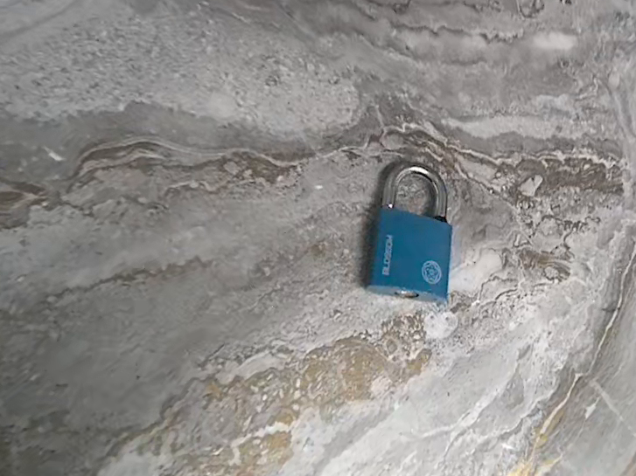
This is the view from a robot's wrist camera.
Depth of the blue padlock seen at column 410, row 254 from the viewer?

26.3 cm

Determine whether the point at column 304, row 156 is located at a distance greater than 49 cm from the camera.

No

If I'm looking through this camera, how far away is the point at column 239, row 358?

25.4 cm

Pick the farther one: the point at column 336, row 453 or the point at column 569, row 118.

The point at column 569, row 118

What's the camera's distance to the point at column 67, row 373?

24.4 cm

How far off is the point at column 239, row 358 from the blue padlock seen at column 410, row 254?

8.2 cm

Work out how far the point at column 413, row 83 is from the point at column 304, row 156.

7.2 cm

